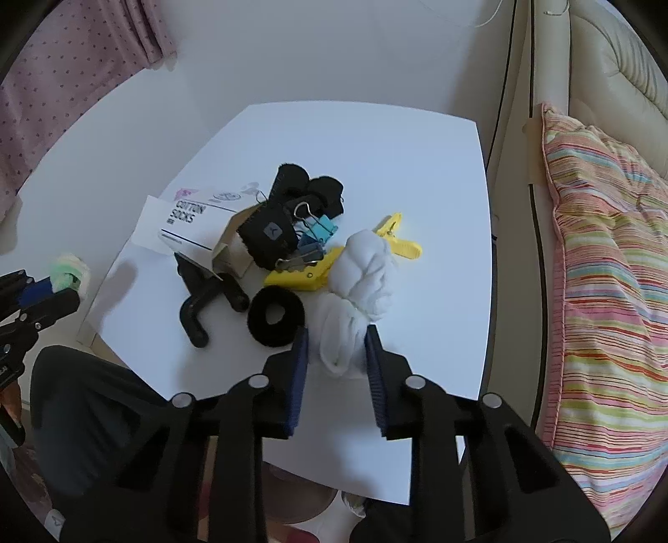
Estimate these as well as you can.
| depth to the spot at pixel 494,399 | 64 millimeters |
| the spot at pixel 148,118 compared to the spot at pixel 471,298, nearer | The spot at pixel 471,298 |
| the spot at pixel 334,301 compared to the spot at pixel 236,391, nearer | The spot at pixel 236,391 |
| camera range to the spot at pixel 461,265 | 161 millimeters |
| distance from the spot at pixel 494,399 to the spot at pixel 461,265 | 113 millimeters |
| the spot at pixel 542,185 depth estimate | 348 millimeters |
